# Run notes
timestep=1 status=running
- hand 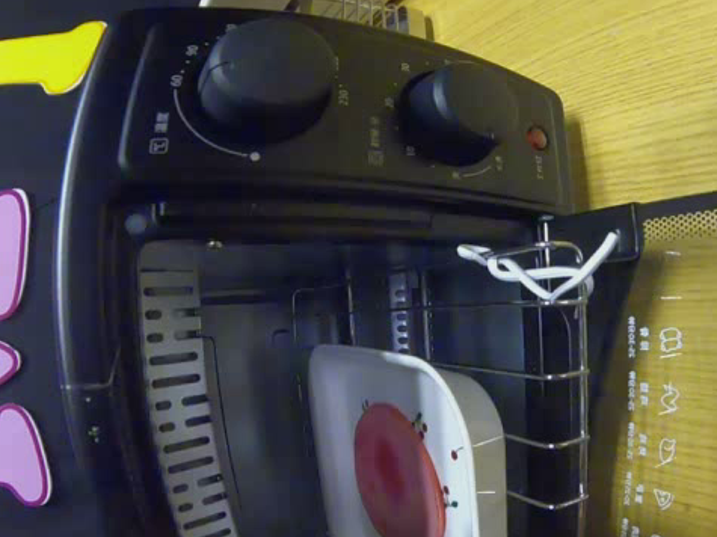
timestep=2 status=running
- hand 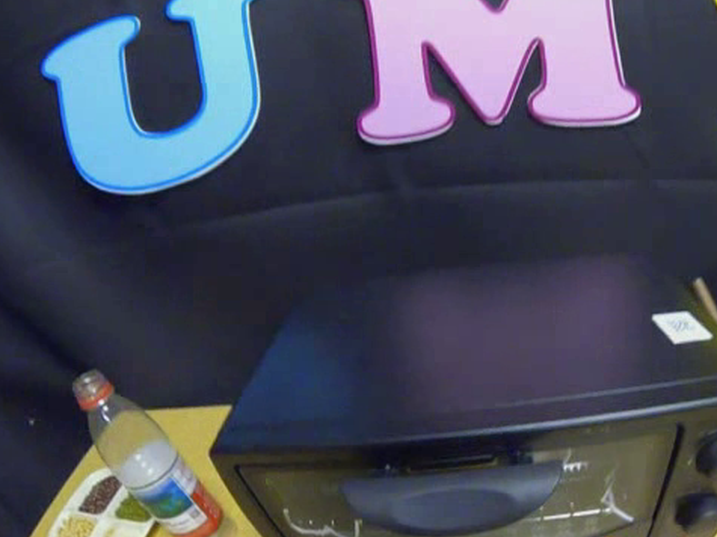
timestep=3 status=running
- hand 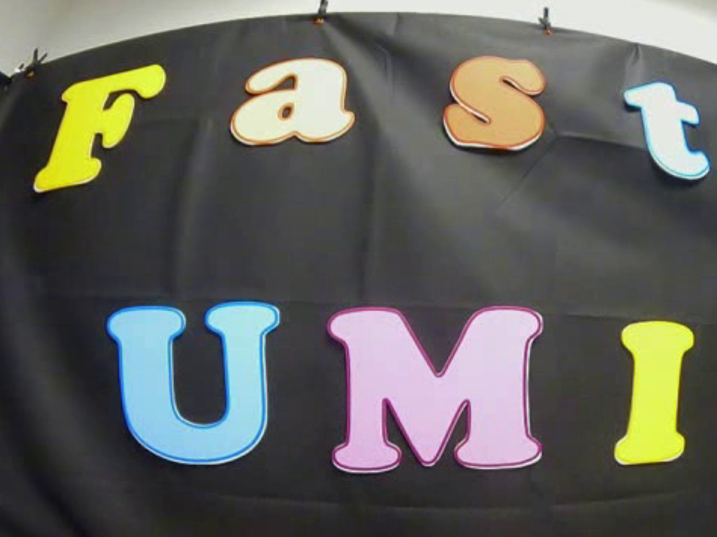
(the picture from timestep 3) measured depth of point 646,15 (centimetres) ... 93.3
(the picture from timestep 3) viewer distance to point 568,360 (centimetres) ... 77.0
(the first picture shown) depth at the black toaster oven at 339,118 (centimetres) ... 13.5
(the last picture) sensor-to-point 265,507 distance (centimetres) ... 75.5
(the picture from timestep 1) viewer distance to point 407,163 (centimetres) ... 14.2
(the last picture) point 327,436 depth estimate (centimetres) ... 77.4
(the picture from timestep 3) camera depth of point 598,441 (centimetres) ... 73.4
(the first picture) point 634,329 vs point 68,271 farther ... point 634,329
